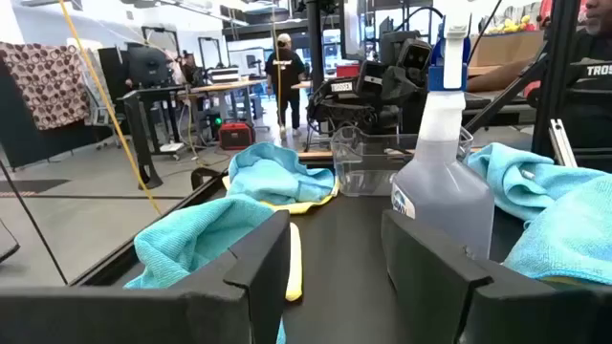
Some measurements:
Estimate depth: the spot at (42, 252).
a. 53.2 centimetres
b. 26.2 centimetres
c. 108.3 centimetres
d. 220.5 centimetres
d. 220.5 centimetres
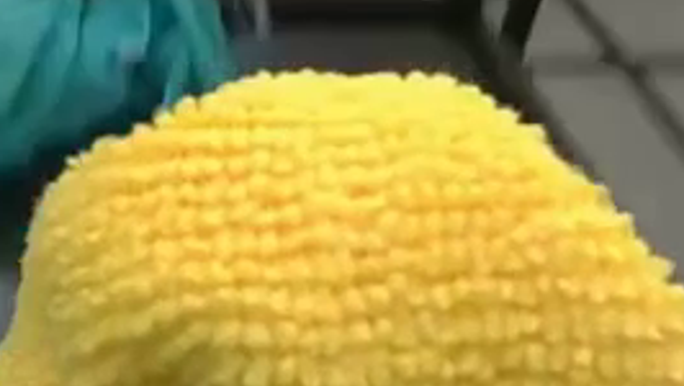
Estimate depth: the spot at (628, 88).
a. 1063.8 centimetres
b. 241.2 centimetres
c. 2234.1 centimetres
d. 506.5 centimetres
b. 241.2 centimetres
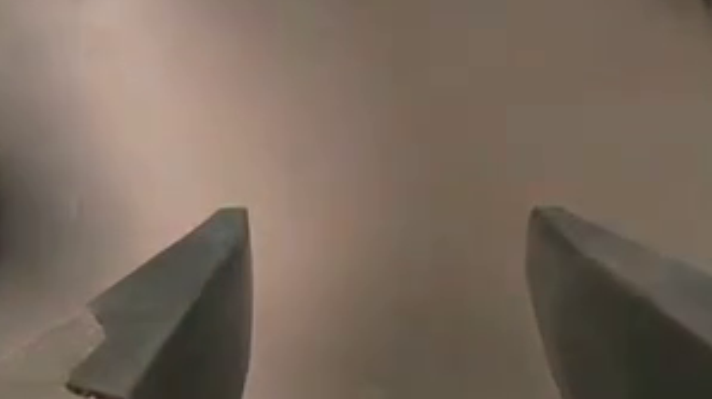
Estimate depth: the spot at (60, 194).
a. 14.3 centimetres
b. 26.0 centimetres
b. 26.0 centimetres
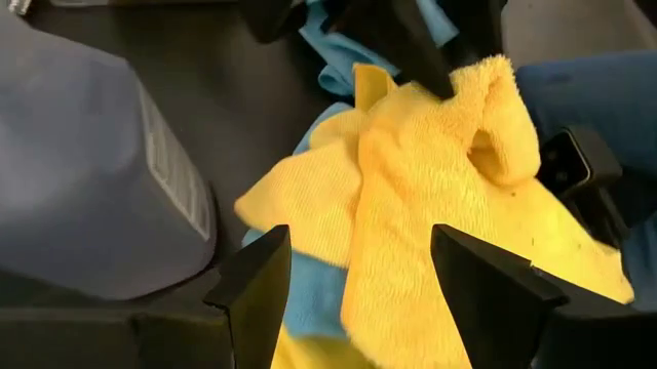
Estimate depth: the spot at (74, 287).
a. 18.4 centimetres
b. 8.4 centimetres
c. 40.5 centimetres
a. 18.4 centimetres
